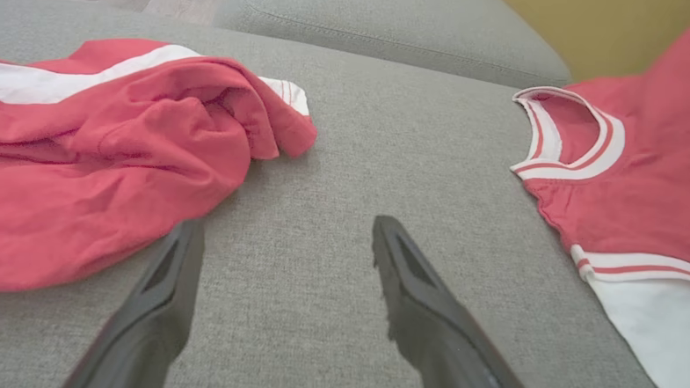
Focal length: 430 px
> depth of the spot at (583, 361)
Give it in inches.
8.2 inches, roughly.
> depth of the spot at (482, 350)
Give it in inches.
2.8 inches, roughly.
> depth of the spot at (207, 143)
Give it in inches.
7.3 inches, roughly.
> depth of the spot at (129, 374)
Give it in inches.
2.5 inches, roughly.
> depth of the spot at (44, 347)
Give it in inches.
5.5 inches, roughly.
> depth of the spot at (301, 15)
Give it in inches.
22.5 inches, roughly.
